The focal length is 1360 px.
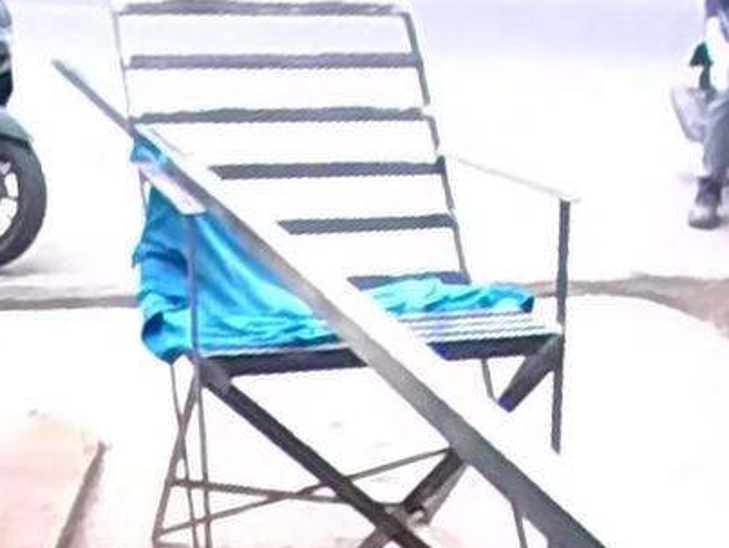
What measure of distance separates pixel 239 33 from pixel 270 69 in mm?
67

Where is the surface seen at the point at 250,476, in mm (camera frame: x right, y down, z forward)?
(-158, 280, 1862)

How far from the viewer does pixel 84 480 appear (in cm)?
199.5

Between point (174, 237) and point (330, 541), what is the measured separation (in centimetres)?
57.0

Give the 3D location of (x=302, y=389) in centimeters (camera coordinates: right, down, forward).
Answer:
(-10.1, 19.0, 221.8)

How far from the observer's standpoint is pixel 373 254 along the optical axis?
1.815m

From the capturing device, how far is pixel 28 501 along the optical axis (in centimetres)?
191.0

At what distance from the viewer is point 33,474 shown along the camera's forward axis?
1.996 meters

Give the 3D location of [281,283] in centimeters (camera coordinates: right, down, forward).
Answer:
(-9.7, 1.1, 157.8)

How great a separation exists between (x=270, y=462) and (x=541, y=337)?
49.3 cm

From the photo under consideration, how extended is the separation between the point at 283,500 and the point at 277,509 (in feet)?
0.055

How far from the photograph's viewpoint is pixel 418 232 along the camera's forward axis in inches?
72.27

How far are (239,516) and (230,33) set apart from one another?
67.5cm

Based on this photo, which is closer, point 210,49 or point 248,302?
point 248,302

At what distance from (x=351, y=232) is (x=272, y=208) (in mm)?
111

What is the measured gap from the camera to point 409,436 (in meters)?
2.344

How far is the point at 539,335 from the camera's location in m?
1.545

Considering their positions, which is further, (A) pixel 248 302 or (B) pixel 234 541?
(B) pixel 234 541

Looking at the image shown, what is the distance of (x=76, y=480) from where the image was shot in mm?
1982

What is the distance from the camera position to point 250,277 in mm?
1575

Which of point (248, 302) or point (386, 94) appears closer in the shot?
point (248, 302)
